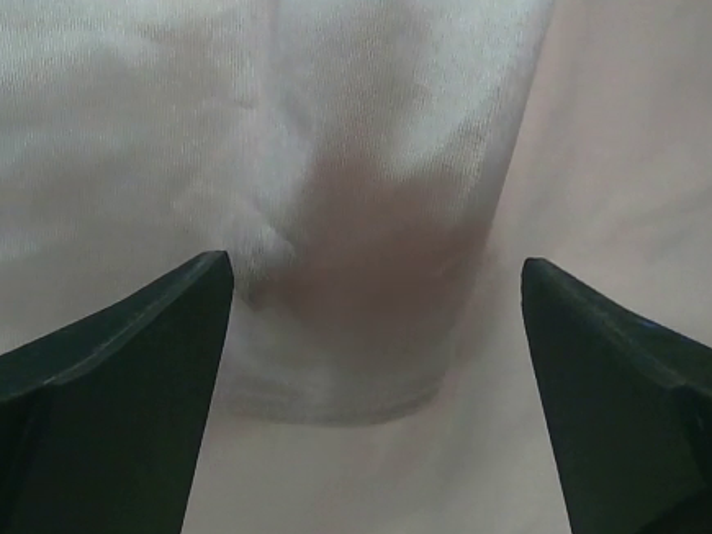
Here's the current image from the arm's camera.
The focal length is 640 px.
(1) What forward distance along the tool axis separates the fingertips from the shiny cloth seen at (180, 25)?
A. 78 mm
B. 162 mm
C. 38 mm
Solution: C. 38 mm
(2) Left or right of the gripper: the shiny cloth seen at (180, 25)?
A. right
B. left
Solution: B. left
